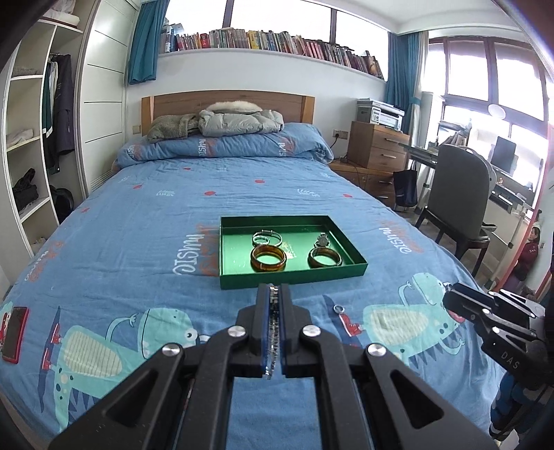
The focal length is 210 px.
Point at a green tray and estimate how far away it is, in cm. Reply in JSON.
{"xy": [298, 232], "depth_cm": 56.6}
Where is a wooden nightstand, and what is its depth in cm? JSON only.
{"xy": [374, 181], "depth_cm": 183.4}
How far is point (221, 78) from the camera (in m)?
1.465
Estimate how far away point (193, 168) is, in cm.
107.2
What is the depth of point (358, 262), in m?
0.450
